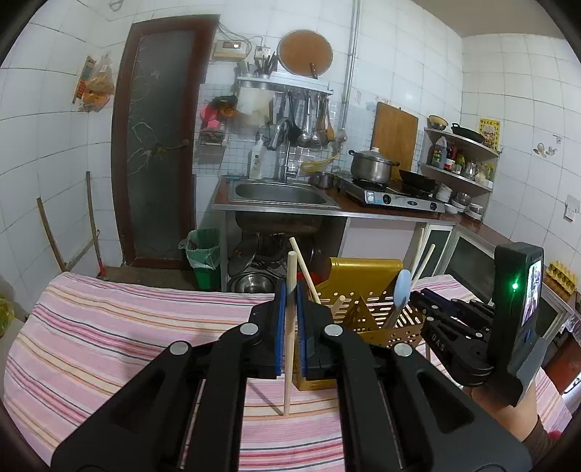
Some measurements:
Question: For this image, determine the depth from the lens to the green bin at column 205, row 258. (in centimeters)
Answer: 114.4

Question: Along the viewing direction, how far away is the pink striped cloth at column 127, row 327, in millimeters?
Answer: 264

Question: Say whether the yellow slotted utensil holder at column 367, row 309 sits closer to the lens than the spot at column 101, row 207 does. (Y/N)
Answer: Y

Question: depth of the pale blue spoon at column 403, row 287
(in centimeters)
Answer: 26.1

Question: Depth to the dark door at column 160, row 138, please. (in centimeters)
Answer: 118.3

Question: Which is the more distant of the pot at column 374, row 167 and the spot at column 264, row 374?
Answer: pot at column 374, row 167

